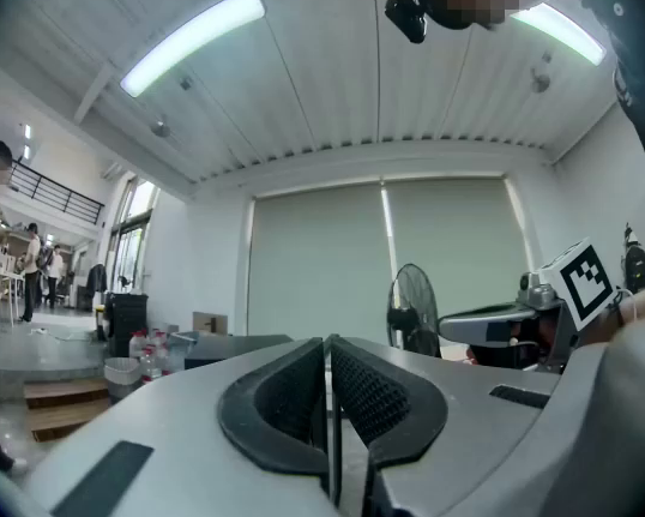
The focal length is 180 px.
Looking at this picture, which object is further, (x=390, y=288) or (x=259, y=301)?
(x=259, y=301)

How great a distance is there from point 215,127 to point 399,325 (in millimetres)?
2543

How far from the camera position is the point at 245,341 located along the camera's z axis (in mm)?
663

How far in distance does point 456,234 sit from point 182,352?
10.103 feet

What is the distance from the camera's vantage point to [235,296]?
1980 mm

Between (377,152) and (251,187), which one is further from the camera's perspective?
(251,187)

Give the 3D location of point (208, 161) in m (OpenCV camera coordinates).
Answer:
(-1.537, -1.283, 1.989)

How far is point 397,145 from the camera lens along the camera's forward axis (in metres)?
1.778

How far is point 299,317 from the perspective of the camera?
1.999 meters

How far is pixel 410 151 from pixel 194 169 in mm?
2869

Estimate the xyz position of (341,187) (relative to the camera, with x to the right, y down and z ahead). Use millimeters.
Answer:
(233, -886, 2157)

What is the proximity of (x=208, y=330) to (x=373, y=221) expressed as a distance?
7.577 ft

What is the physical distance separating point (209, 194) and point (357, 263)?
2.379 metres

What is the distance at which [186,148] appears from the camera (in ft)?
5.501

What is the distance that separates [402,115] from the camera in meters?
1.457

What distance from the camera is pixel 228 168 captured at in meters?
2.195

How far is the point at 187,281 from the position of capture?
218.1cm

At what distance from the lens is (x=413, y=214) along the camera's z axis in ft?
6.292

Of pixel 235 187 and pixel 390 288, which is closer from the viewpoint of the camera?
pixel 390 288

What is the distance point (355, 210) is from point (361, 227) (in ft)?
0.730

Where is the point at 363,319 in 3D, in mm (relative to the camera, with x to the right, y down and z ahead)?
(436, 652, 1854)
